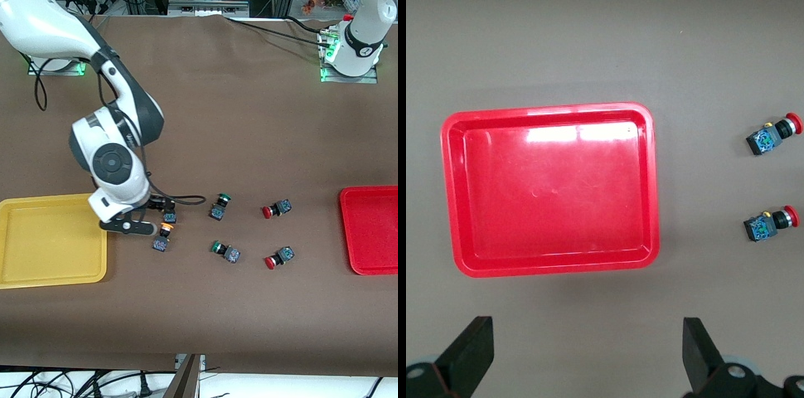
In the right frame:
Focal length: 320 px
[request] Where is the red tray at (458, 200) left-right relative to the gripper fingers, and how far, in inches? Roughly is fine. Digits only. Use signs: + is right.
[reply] -9
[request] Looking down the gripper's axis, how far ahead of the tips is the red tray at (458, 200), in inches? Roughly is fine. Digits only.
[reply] 14
